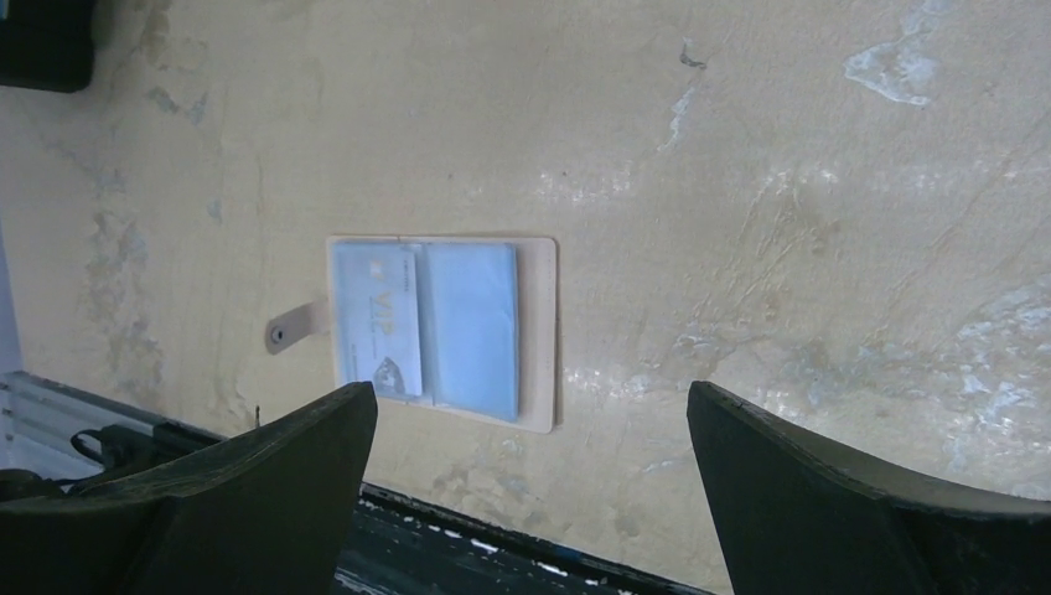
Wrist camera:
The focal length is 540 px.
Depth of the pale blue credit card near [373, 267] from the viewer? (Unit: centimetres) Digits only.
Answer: 32.4
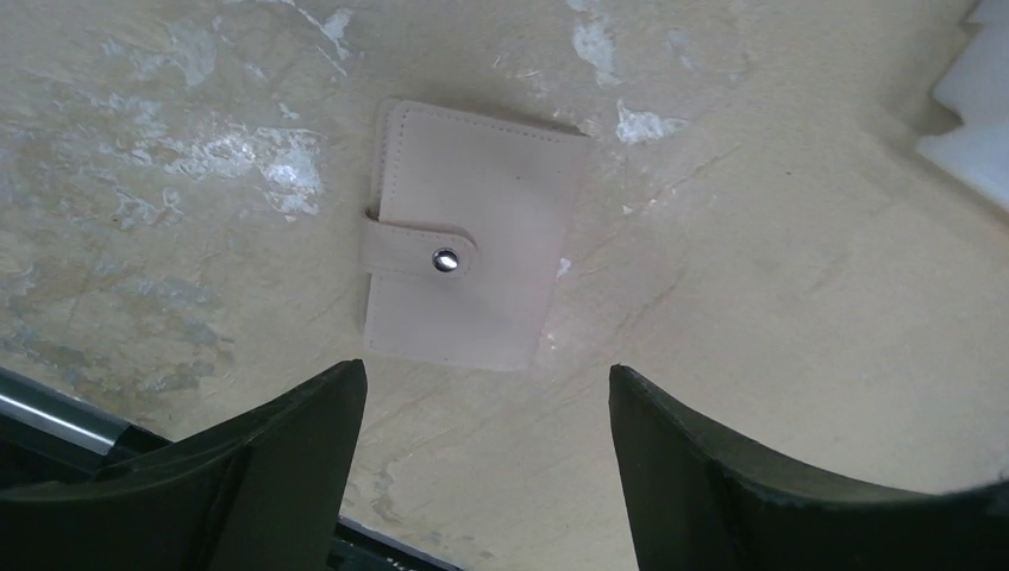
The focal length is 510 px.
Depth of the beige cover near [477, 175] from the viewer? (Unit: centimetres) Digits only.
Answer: 18.3
